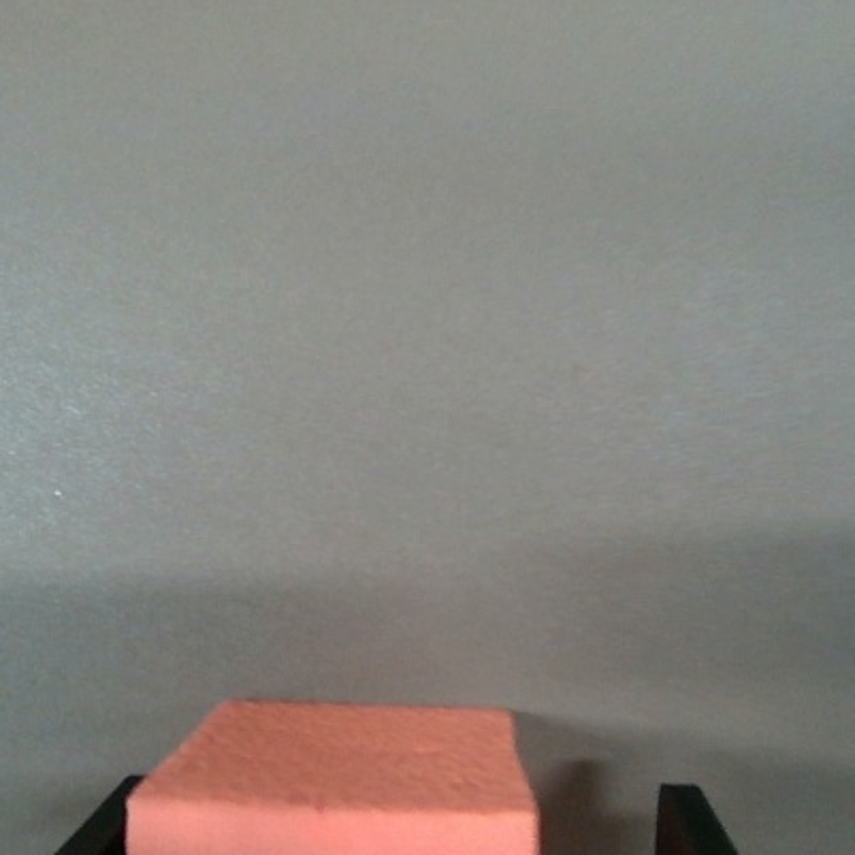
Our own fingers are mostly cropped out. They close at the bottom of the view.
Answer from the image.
How far is the orange block at (x=335, y=853) laterally from where the fingertips are?
Left by 8 mm
Can you tell how far the orange block at (x=335, y=853) is from the camera?
113 mm
